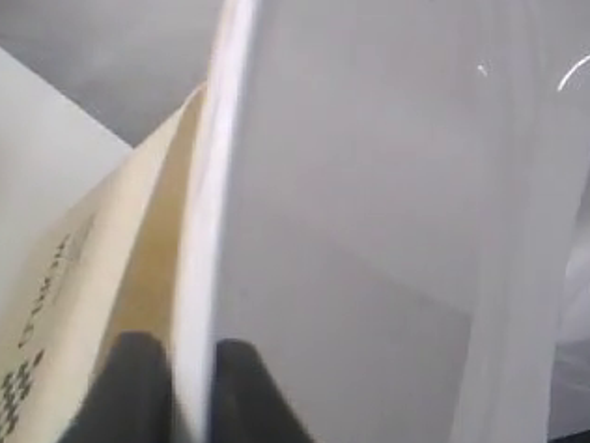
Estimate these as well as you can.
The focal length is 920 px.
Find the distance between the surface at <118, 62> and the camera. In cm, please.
The depth is 53.4 cm.
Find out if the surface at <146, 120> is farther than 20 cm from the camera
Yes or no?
Yes
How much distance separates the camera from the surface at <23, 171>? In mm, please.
Approximately 488 mm.
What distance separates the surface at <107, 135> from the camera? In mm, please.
The surface at <107, 135> sits about 541 mm away.
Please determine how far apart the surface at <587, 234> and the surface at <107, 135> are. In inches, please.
11.4 in
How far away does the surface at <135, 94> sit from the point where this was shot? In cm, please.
54.9 cm from the camera.
